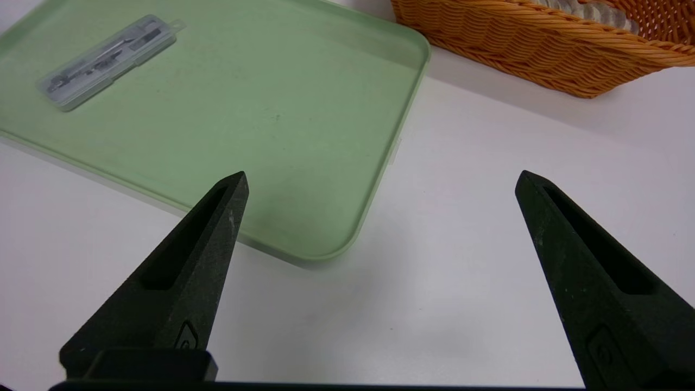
Compute the depth of the surface at <543, 190> in camera coordinates.
A) 4.1 cm B) 2.5 cm C) 6.5 cm D) 10.5 cm
D
Compute the depth of the surface at <166, 103> in camera coordinates.
A) 31.8 cm B) 15.8 cm
A
Compute the depth of the surface at <373, 235> in camera coordinates.
A) 27.8 cm B) 19.4 cm C) 39.9 cm
A
